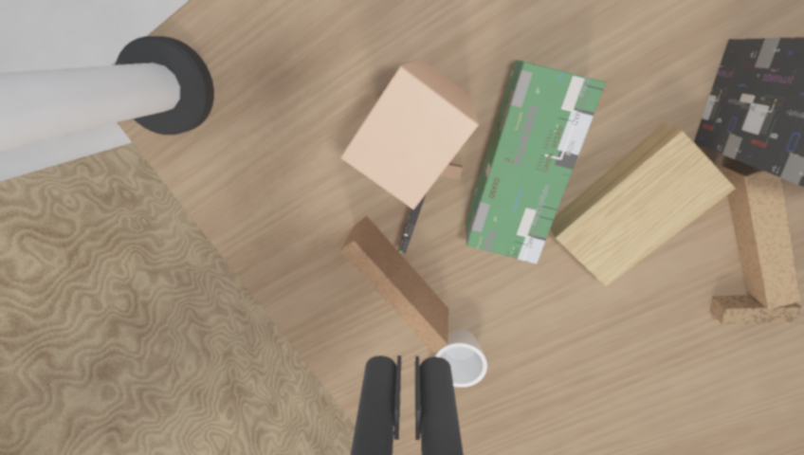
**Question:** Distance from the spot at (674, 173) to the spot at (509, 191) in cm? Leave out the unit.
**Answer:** 14

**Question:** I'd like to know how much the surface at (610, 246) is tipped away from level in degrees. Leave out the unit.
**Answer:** 0

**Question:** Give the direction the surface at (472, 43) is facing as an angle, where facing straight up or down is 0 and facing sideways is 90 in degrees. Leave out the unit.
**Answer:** 0

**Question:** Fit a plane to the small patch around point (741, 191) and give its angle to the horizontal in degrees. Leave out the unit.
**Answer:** 90

